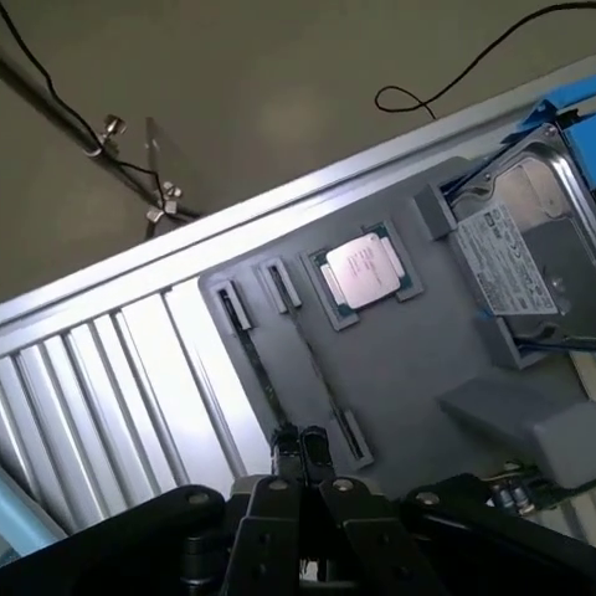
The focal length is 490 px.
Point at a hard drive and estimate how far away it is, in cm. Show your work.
Position in the image: (534, 241)
Endpoints: (493, 158), (586, 348)
Size in pixels = √((586 - 493)² + (348 - 158)²) = 212 px
Real size ≈ 10.1 cm
Depth = focal length · real size / size in pixels = 490 · 10.1 / 212 = 23.3 cm
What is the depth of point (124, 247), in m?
1.204
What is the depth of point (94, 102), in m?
1.235
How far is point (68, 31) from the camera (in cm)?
125.2
